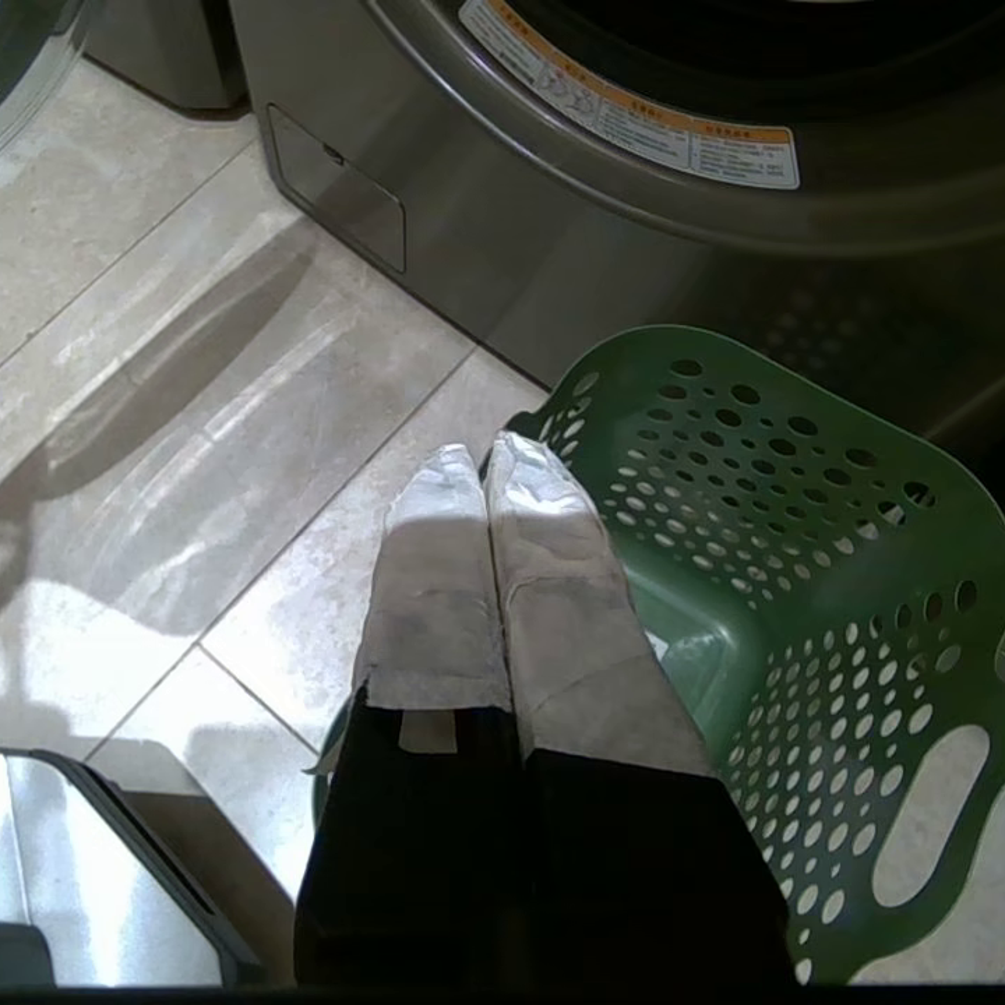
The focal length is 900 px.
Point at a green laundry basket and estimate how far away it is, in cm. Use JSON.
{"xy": [811, 535], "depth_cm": 61.0}
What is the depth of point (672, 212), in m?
0.540
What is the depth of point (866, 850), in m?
0.466
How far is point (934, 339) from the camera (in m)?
0.496
